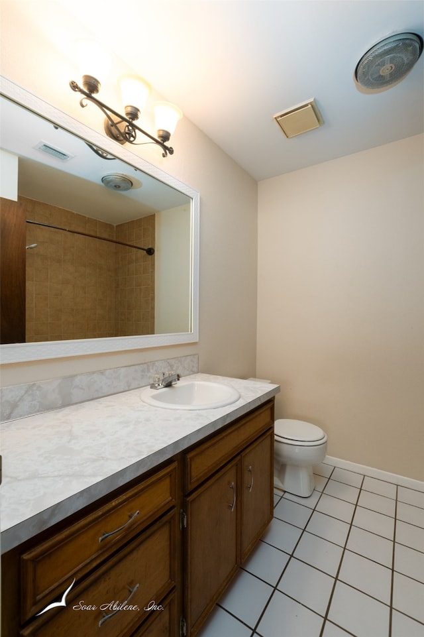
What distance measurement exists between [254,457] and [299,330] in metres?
1.33

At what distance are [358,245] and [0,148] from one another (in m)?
2.19

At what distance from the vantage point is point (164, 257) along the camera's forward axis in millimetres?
1587

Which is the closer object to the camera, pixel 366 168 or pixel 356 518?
pixel 356 518

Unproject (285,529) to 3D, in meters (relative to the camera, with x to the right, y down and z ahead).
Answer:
(0.41, 1.19, 1.55)

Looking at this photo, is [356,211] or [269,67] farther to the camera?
[356,211]

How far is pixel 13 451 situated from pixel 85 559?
0.34 meters

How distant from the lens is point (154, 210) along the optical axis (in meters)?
1.52

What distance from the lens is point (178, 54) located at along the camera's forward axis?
1.33 m

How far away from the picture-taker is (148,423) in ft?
3.14

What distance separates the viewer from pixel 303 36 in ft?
4.14

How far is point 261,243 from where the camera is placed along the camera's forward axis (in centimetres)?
256

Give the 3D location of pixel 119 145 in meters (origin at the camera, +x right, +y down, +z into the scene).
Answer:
(-0.44, -0.83, 1.31)

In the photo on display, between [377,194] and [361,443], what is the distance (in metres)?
1.89

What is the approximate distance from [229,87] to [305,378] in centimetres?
209

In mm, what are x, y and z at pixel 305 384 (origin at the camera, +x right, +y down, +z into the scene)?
(794, 559, 2340)

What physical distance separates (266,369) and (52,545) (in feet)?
7.02

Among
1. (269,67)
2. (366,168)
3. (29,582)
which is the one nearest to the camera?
(29,582)

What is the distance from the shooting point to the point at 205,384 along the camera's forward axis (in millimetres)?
1513

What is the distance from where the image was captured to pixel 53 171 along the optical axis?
111cm

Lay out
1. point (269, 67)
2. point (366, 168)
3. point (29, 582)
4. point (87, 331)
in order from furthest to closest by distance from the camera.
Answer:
point (366, 168) > point (269, 67) > point (87, 331) > point (29, 582)

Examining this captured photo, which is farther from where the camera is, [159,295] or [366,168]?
[366,168]

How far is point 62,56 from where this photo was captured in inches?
43.4
